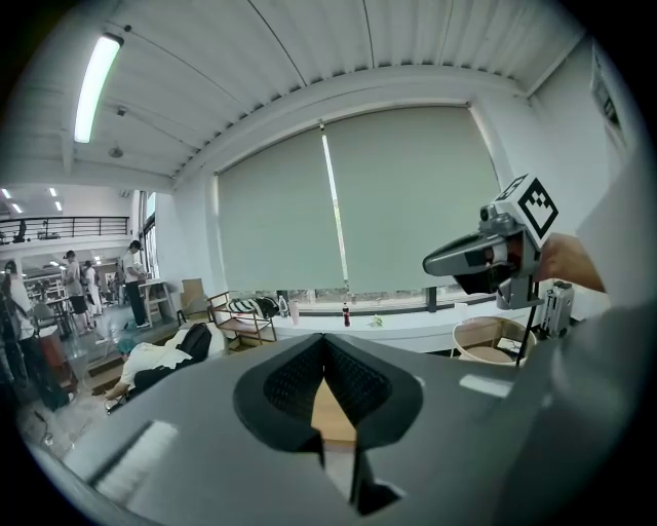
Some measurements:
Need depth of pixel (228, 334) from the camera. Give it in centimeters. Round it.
About 190 centimeters.

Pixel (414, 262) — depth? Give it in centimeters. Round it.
Depth: 132 centimeters.

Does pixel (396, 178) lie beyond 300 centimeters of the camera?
no

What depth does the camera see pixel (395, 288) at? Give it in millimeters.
It's about 1398 millimeters away.

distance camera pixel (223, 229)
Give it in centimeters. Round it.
I'd estimate 199 centimeters.

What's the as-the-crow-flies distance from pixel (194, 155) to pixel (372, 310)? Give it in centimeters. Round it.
It's about 338 centimeters.

